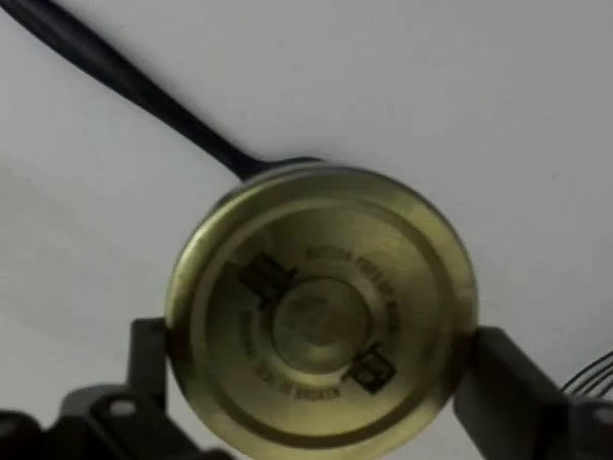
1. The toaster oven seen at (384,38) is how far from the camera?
not in view
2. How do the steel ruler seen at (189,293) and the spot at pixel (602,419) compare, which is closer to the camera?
steel ruler not found
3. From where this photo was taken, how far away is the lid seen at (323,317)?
roughly 15.7 centimeters
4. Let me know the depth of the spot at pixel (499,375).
roughly 15.6 centimeters
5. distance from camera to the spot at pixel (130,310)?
roughly 38.8 centimeters
